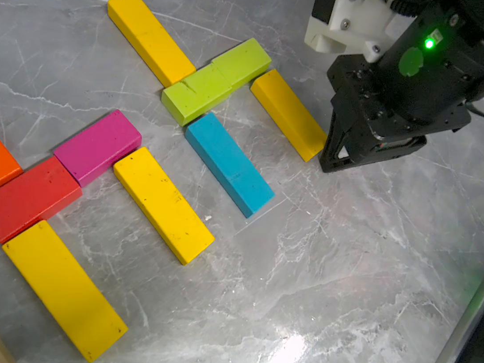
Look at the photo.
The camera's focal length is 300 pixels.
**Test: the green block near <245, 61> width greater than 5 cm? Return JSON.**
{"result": false}

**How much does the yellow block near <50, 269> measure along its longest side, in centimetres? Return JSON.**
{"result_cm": 9.0}

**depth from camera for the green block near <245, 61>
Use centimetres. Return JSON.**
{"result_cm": 29.0}

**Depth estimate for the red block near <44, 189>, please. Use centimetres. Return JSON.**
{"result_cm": 20.5}

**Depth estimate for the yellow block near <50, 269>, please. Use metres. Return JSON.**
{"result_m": 0.194}

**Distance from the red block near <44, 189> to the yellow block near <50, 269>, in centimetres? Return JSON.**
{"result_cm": 5.2}

